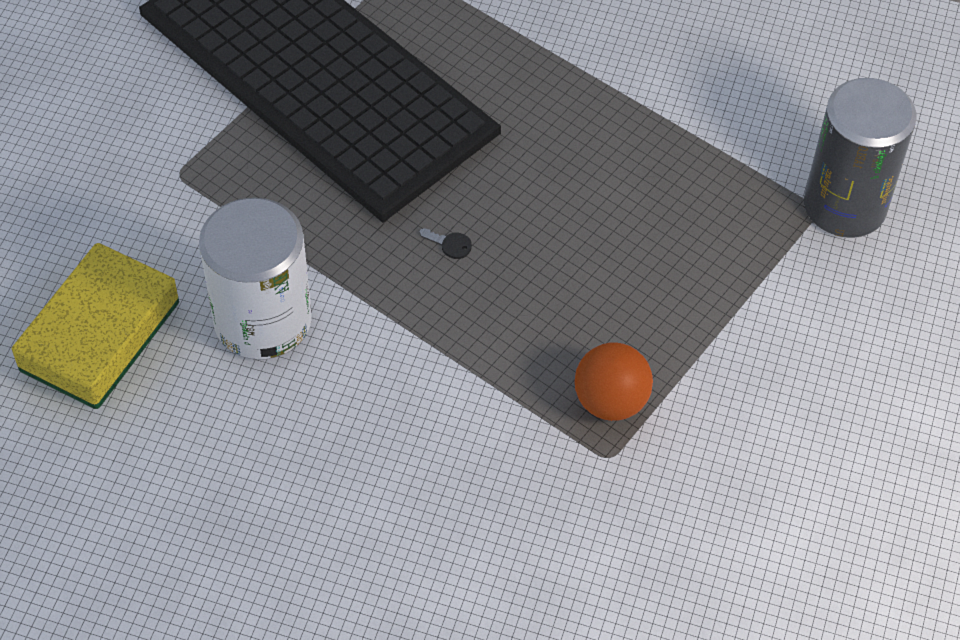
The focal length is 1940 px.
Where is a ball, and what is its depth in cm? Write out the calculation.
Pixel: (613, 381)
Opposite edges: (579, 398), (648, 364)
Size in pixels = sqrt((648 - 579)^2 + (398 - 364)^2) = 77 px
Real size ≈ 5.5 cm
Distance = focal length * real size / size in pixels = 1940 * 5.5 / 77 = 138.6 cm
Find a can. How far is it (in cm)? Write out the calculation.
Pixel: (256, 277)
Opposite edges: (207, 287), (306, 269)
Size in pixels = sqrt((306 - 207)^2 + (287 - 269)^2) = 101 px
Real size ≈ 7.1 cm
Distance = focal length * real size / size in pixels = 1940 * 7.1 / 101 = 136.4 cm
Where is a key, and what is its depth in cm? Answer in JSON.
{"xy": [450, 243], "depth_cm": 150.4}
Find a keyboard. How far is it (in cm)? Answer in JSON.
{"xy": [333, 91], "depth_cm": 157.0}
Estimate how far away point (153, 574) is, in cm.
134.9
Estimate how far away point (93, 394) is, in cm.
140.4
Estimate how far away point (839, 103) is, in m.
1.43
